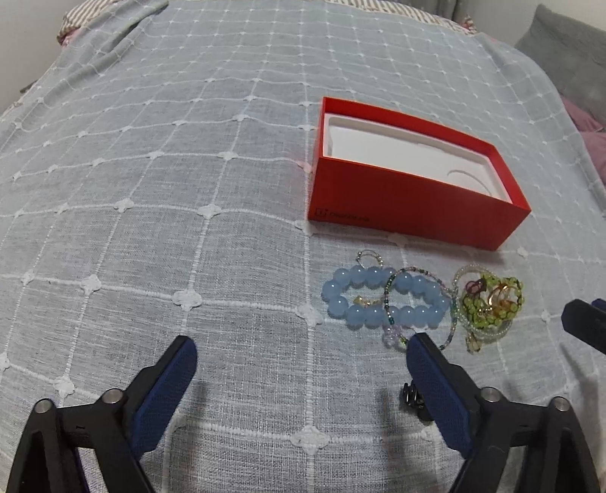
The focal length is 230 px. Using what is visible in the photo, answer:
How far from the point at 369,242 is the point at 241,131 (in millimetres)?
177

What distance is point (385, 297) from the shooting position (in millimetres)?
172

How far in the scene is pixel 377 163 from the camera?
19.7 cm

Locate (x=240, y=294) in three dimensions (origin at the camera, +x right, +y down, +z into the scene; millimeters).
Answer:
(-37, 24, 160)

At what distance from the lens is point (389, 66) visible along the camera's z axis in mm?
519

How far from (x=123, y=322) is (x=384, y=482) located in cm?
17.0

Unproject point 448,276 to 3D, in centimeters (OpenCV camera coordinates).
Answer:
(11.0, 1.7, 19.1)

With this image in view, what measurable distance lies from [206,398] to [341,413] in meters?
0.07

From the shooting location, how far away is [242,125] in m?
0.27

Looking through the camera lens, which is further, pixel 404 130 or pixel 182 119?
pixel 182 119

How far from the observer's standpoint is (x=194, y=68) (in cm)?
39.9

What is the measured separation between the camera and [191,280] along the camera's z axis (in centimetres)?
16.1

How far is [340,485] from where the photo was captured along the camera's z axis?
0.332 ft

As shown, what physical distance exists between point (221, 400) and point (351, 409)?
67mm

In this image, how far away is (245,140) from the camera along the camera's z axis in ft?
0.83

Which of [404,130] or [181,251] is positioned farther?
[404,130]

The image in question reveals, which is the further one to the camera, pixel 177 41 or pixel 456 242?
pixel 177 41

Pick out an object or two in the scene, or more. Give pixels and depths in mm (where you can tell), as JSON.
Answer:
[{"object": "grey pillow", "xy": [568, 49]}, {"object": "open red box", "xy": [409, 197], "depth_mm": 180}, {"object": "grey checked bedspread", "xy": [152, 189], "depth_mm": 202}, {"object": "thin beaded strand", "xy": [416, 303]}, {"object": "small black clip", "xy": [412, 396]}, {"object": "blue bead bracelet", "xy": [378, 300]}]
